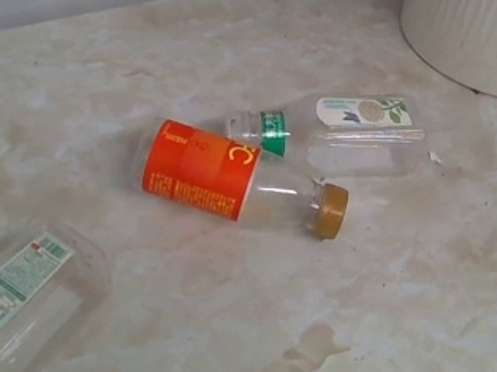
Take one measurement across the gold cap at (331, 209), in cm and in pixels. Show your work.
Physical size ≈ 4.0 cm
Edges: (324, 238), (338, 187)
Size in pixels = sqrt((338 - 324)^2 + (238 - 187)^2) = 53 px
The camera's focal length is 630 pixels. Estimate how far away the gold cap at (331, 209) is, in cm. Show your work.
Distance = focal length * physical size / size in pixels = 630 * 4.0 / 53 = 47.5 cm
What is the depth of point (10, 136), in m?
0.523
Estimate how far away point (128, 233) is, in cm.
46.4
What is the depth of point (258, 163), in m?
0.456
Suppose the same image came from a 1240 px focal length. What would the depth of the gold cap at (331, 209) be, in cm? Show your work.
Distance = focal length * physical size / size in pixels = 1240 * 4.0 / 53 = 93.6 cm
